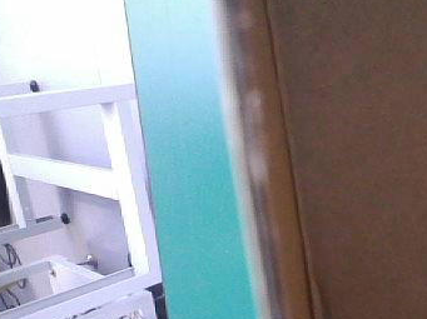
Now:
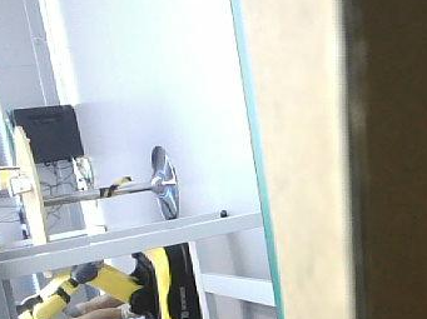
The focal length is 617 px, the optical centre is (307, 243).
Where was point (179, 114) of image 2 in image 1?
out of view
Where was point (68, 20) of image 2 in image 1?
out of view
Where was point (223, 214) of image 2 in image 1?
[34, 87]
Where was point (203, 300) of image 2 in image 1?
[12, 185]
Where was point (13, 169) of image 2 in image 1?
out of view
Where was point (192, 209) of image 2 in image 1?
out of view
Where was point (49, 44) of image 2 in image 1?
out of view
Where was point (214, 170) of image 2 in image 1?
[19, 32]
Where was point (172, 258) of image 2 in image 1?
out of view
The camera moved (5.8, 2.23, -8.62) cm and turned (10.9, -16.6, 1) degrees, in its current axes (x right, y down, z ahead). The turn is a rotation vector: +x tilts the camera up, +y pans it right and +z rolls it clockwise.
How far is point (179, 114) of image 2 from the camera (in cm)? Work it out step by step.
Same point in image 1: out of view, so can't triangulate
Depth ≈ 319.9 cm
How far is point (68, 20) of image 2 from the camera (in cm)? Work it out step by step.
Same point in image 1: out of view, so can't triangulate
Depth ≈ 466.0 cm
